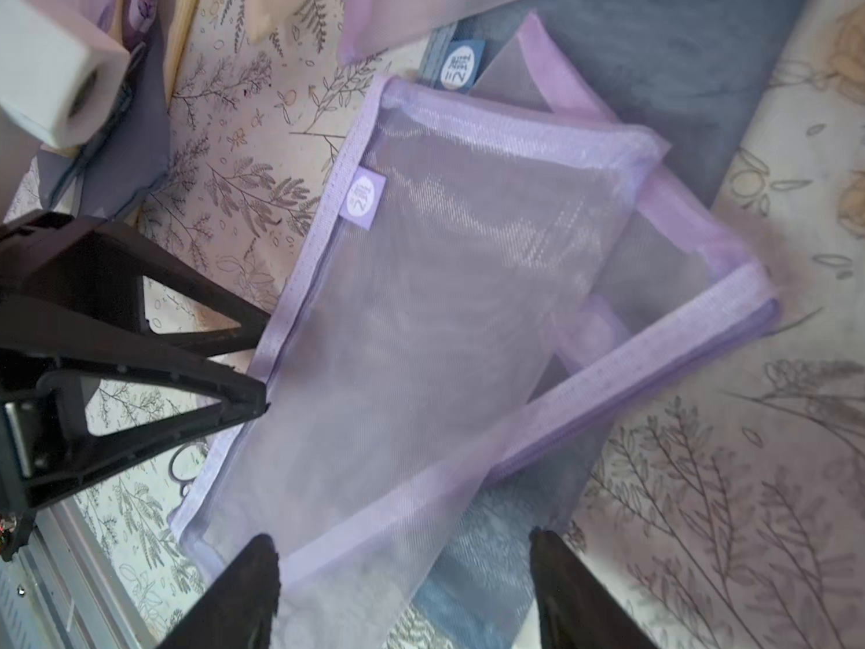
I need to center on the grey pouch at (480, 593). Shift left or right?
right
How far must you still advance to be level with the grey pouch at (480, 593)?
2.8 centimetres
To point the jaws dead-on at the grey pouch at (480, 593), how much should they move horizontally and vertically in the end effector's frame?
right by 2.8 centimetres and down by 5.6 centimetres
